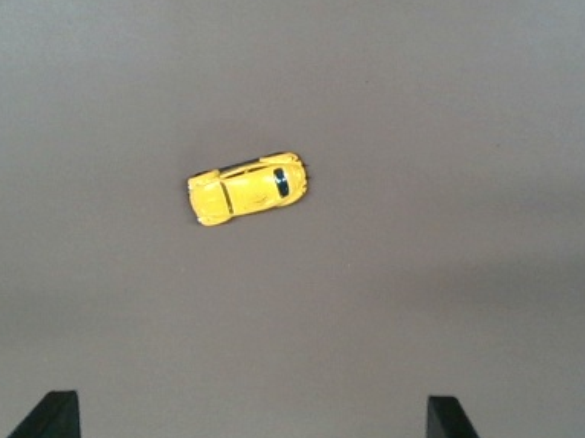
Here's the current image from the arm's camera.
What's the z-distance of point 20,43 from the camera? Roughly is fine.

Roughly 52 centimetres.

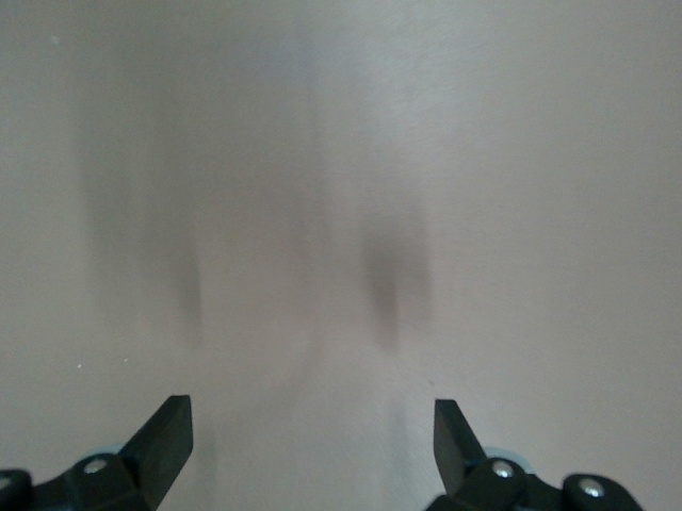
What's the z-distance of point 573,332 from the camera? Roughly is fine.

Roughly 19 centimetres.

